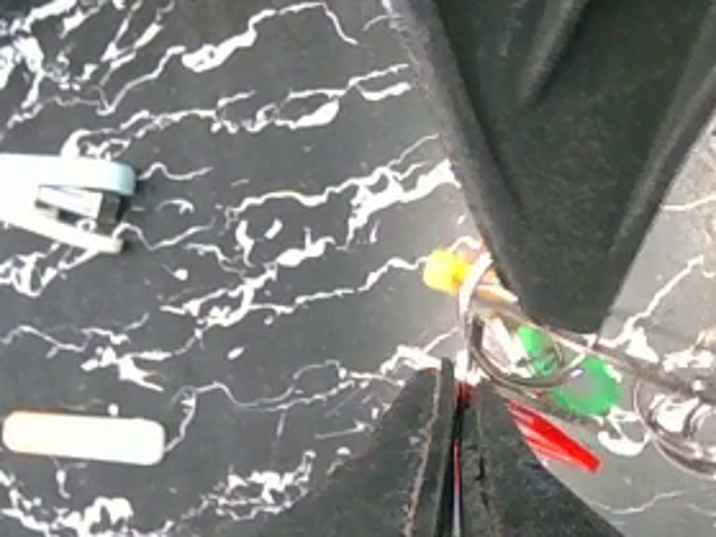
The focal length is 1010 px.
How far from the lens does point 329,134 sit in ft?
1.716

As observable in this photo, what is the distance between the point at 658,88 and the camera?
0.429 feet

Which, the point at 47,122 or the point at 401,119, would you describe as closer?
the point at 401,119

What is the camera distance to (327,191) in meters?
0.521

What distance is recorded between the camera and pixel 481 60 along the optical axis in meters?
0.128

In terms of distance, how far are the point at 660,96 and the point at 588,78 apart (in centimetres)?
1.0

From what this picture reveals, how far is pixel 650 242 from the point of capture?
16.61 inches

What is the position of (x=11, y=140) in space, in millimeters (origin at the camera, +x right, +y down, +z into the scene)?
(-218, -81, 662)

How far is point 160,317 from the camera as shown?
1.894ft

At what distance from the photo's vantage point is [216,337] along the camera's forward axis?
0.553 metres

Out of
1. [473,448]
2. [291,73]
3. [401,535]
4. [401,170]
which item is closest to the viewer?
[401,535]

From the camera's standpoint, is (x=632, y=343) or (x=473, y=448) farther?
(x=632, y=343)

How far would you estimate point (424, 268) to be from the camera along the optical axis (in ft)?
1.580

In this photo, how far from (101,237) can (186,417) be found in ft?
0.380

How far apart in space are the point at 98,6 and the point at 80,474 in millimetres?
279

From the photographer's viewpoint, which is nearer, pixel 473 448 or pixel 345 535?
pixel 345 535

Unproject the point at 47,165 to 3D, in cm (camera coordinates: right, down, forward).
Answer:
(-17.7, -5.9, 60.0)

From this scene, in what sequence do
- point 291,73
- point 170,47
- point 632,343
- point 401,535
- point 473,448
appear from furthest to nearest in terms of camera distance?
point 170,47 → point 291,73 → point 632,343 → point 473,448 → point 401,535

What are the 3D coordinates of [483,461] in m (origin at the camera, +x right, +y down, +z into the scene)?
(0.014, 0.021, 0.107)

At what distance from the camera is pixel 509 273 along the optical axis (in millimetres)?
141

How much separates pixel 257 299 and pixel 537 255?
40.8cm
